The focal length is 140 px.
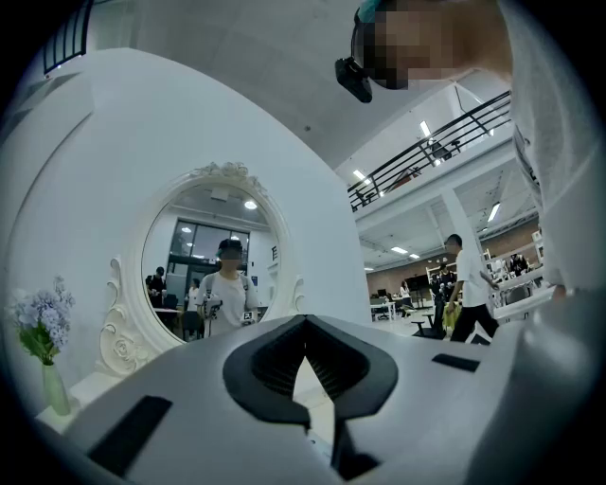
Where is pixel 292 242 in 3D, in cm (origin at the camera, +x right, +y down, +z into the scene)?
(-4.7, 0.0, 57.5)

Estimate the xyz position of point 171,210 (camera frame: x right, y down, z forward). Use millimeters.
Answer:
(-410, -97, 346)

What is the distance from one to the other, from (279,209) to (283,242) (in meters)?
0.13

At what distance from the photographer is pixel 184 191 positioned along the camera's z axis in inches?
14.35

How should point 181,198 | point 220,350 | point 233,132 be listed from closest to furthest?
1. point 220,350
2. point 181,198
3. point 233,132

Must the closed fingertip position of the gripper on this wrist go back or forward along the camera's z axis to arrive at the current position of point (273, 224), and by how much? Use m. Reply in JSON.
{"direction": "forward", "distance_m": 0.444}

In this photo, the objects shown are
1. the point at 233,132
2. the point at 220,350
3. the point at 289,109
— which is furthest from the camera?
the point at 289,109

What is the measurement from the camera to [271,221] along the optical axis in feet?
1.81

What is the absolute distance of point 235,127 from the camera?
1.815 ft

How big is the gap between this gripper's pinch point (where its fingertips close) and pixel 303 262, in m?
0.48

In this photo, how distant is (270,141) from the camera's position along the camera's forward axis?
2.255 feet

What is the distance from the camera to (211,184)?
429 millimetres

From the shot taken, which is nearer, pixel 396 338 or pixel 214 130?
pixel 396 338

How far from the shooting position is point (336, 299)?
0.67 m

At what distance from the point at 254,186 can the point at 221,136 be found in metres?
0.30

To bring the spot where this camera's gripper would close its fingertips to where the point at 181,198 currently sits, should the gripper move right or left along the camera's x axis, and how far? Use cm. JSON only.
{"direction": "left", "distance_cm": 39.7}

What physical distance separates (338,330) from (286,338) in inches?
1.25

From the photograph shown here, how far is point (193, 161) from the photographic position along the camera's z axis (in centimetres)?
39.0

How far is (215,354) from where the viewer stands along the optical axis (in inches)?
1.94

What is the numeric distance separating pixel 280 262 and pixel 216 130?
2.146ft

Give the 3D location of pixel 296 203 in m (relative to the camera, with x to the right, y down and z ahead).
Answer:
(-0.034, -0.188, 0.676)

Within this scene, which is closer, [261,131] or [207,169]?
[207,169]

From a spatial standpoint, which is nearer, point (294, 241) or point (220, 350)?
point (220, 350)

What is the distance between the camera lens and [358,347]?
0.06 metres

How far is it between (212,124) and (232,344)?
81.7 cm

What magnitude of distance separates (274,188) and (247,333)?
24.25 inches

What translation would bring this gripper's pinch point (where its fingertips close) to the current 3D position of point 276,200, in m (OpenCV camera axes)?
(-0.126, -0.231, 0.480)
